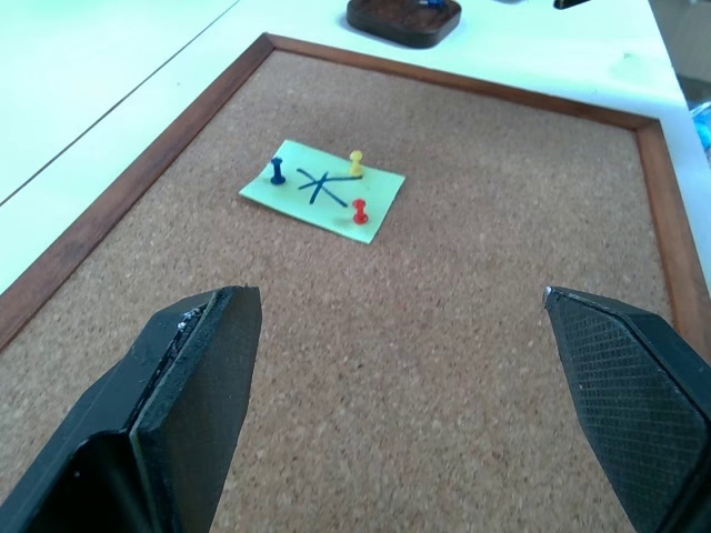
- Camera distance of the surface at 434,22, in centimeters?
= 35.9
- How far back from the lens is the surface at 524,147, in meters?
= 0.279
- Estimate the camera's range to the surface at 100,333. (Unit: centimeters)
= 17.9
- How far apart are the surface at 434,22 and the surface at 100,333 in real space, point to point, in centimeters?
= 33.9
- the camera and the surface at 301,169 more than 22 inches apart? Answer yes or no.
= No
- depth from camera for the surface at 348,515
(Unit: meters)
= 0.145
